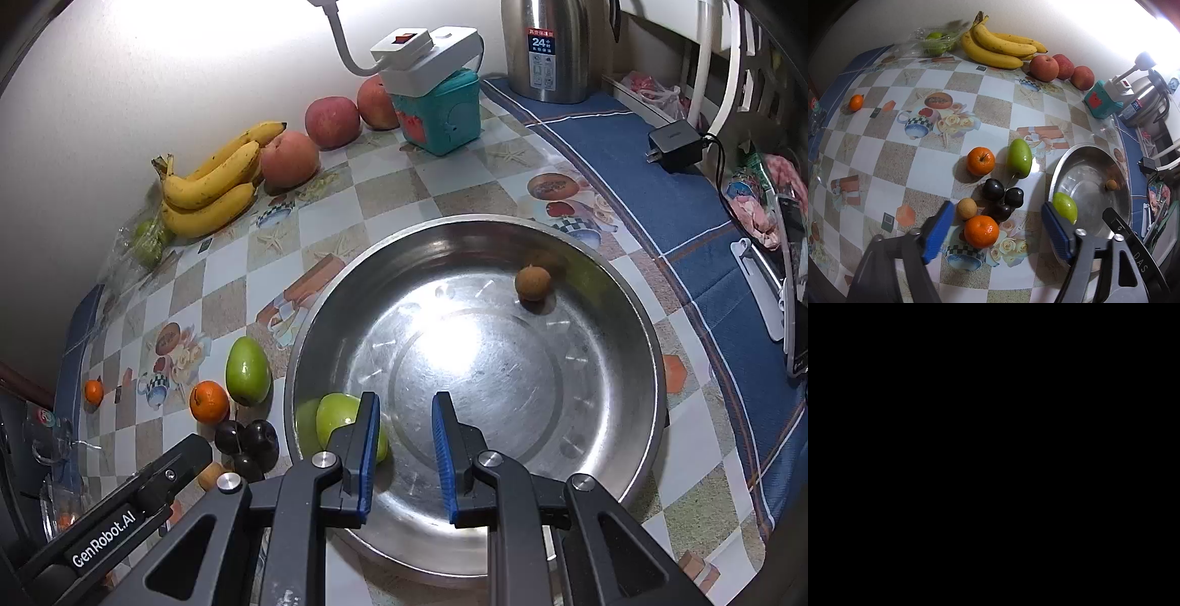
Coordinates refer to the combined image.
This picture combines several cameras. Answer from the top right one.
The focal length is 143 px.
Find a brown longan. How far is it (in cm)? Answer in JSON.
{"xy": [966, 208], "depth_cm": 15.5}
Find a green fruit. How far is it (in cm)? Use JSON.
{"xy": [1019, 162], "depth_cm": 17.6}
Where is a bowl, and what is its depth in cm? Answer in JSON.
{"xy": [1065, 163], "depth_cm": 19.9}
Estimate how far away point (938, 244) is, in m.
0.07
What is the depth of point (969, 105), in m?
0.23
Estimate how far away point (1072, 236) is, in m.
0.07
